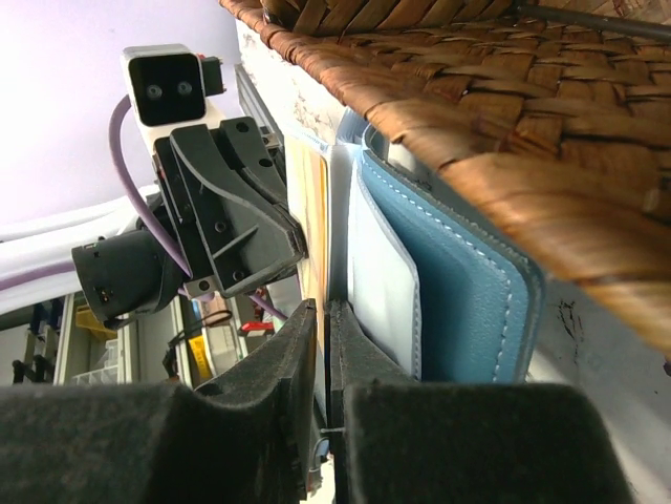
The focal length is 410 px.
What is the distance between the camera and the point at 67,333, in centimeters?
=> 236.7 centimeters.
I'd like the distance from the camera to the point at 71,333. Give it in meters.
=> 2.387 meters.
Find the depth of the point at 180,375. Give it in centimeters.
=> 220.0 centimeters.
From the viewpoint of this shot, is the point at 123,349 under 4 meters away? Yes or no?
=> Yes.
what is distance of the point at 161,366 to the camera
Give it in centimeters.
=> 238.3 centimeters.
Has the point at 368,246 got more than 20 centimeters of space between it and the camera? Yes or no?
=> No.
